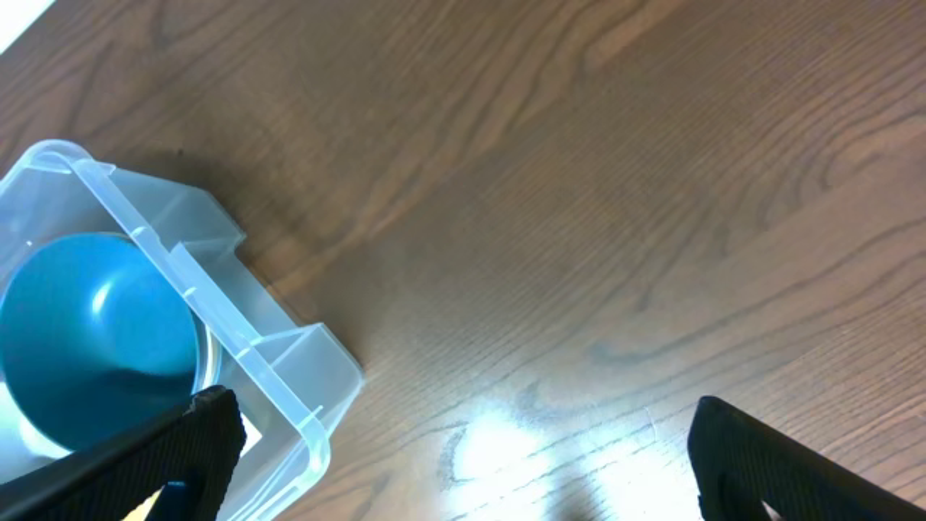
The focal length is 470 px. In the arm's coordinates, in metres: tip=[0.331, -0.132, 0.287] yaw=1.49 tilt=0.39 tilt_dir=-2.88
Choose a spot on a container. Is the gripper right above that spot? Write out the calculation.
Container: at (291, 374)
Going straight down, the gripper lands at: (509, 281)
Gap right in the image ≈ -0.143 m
Gap up in the image ≈ -0.057 m
Image right, in the arm's axes = (cos(yaw), sin(yaw)) = (cos(1.49), sin(1.49)) = (0.081, 0.997)
Image up, in the arm's axes = (-sin(yaw), cos(yaw)) = (-0.997, 0.081)
Move = gap right × image right + gap up × image up = -0.143 × (0.081, 0.997) + (-0.057) × (-0.997, 0.081) = (0.045, -0.147) m
Goal = tip + move = (0.331, -0.132) + (0.045, -0.147) = (0.376, -0.279) m
Length of the move = √(0.045² + (-0.147)²) = 0.154 m
Lined up (within 0.02 m)? 0.154 ≥ 0.02, so no
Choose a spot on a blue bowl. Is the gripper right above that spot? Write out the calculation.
Blue bowl: at (97, 326)
Going straight down, the gripper lands at: (509, 281)
Gap right in the image ≈ -0.356 m
Gap up in the image ≈ -0.045 m
Image right, in the arm's axes = (cos(yaw), sin(yaw)) = (cos(1.49), sin(1.49)) = (0.081, 0.997)
Image up, in the arm's axes = (-sin(yaw), cos(yaw)) = (-0.997, 0.081)
Move = gap right × image right + gap up × image up = -0.356 × (0.081, 0.997) + (-0.045) × (-0.997, 0.081) = (0.016, -0.359) m
Goal = tip + move = (0.331, -0.132) + (0.016, -0.359) = (0.347, -0.491) m
Length of the move = √(0.016² + (-0.359)²) = 0.359 m
Lined up (within 0.02 m)? 0.359 ≥ 0.02, so no
